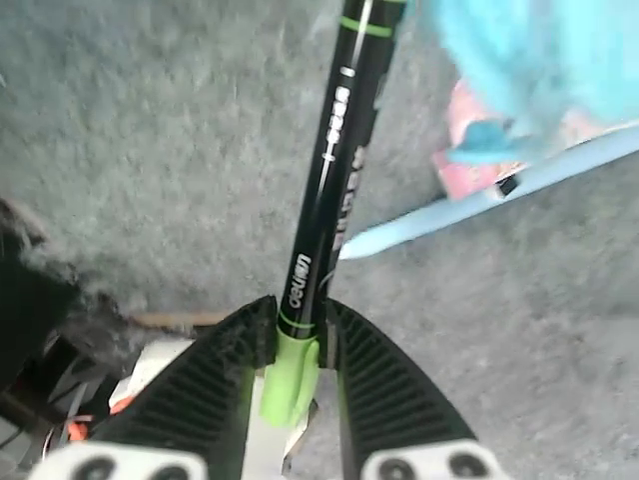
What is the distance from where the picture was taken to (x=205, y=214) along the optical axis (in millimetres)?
203

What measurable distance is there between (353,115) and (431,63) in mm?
89

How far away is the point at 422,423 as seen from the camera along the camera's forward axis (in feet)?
0.28

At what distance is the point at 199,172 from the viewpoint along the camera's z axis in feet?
0.63

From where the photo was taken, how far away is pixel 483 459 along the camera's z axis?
0.249 feet

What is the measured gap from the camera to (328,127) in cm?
9.3

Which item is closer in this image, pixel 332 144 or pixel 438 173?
pixel 332 144

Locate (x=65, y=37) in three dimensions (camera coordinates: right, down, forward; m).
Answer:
(-0.097, -0.075, 0.167)

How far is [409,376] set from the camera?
9.8 cm

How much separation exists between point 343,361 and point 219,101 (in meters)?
0.12

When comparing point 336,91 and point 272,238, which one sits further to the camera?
point 272,238

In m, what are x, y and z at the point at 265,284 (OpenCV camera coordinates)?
(-0.031, 0.022, 0.221)

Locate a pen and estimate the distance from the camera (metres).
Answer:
(329, 191), 0.099 metres

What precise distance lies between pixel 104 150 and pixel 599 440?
309 millimetres

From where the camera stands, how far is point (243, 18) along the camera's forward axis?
6.29 inches

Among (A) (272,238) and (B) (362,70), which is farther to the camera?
(A) (272,238)

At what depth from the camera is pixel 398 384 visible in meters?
0.10
